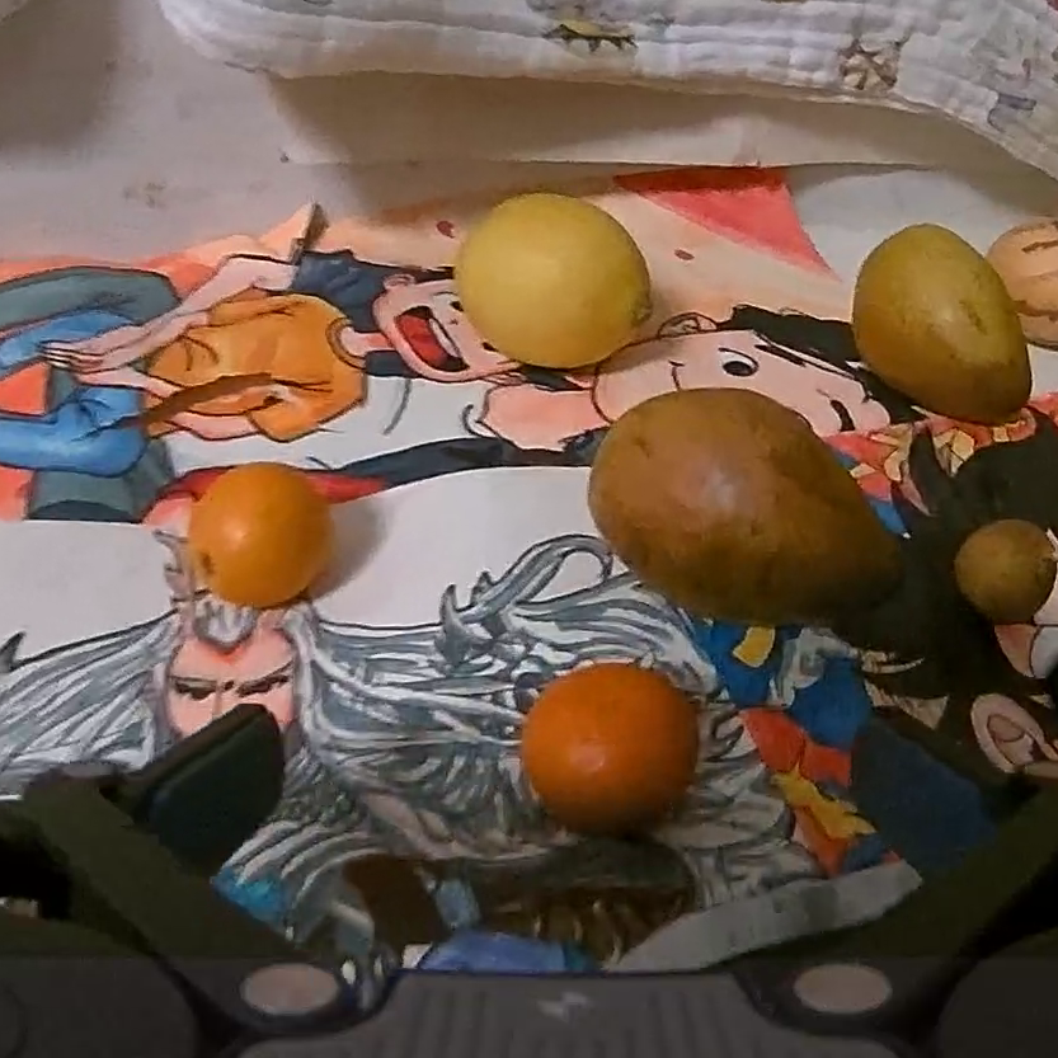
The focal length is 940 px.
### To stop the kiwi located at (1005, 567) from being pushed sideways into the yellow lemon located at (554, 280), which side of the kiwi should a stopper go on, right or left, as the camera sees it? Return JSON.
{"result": "left"}

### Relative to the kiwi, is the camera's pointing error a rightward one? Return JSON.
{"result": "no"}

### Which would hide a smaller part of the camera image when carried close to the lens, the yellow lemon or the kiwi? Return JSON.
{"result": "the kiwi"}

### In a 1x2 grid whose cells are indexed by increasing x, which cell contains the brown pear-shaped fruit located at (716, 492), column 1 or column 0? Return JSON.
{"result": "column 1"}

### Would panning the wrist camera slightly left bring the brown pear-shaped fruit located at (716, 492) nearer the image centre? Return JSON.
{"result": "no"}

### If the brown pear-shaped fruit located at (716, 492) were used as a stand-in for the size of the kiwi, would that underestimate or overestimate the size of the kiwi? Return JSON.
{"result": "overestimate"}

